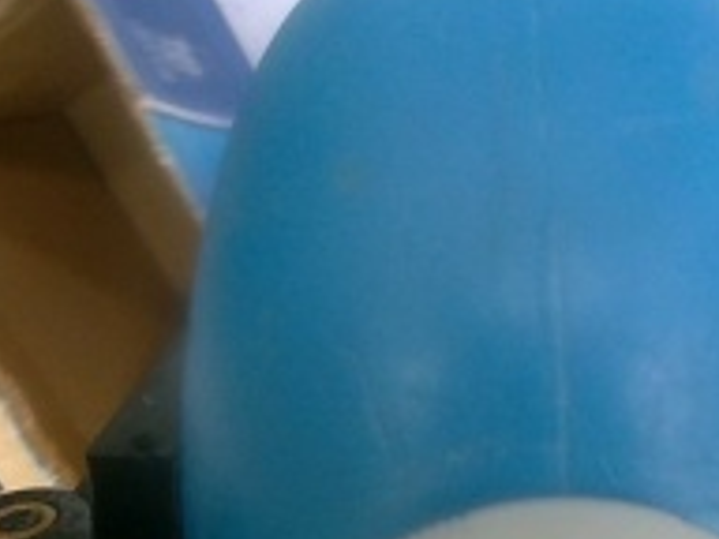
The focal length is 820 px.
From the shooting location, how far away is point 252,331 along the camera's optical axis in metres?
0.071

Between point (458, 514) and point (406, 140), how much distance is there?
0.031 meters

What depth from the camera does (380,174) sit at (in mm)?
70

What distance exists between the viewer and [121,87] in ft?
1.315

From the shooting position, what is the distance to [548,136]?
0.068 m

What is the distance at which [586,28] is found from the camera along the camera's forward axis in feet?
0.237

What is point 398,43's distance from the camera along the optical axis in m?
0.074

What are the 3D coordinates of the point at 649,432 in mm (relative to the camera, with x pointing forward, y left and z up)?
(61, -23, -13)

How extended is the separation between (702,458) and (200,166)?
0.729ft

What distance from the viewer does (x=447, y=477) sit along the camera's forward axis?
0.063 metres

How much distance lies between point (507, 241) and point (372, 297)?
12 millimetres

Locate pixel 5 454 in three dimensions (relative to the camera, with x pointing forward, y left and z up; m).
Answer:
(0.487, 0.211, -0.111)

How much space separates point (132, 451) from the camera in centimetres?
8.0

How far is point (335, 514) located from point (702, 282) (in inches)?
1.38

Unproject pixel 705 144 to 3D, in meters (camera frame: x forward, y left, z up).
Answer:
(0.068, -0.029, 0.011)

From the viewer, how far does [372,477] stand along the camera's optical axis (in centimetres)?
6.4
